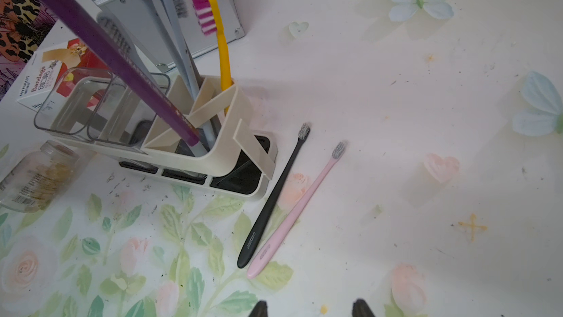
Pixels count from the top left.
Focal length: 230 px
EE-frame vertical error the toothbrush holder at pixel x=236, y=108: up 4.9cm
forward TCP travel left to the black toothbrush at pixel x=272, y=203: 17.7cm
lateral move to align with the toothbrush holder at pixel x=236, y=108: left 6.8cm
L/R of the black toothbrush at pixel x=272, y=203 w.r.t. gripper: left
